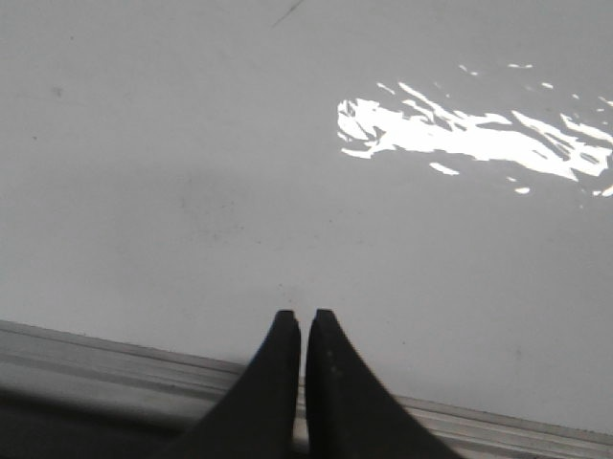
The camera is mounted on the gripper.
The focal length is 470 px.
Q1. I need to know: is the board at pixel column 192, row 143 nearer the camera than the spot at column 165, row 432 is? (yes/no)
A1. No

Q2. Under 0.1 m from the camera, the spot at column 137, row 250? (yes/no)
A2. No

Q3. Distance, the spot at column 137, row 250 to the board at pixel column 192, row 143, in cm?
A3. 4.1

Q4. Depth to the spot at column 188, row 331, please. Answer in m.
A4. 0.153

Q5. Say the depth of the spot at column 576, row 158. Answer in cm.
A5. 17.4

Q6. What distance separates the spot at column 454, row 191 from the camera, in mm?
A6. 170

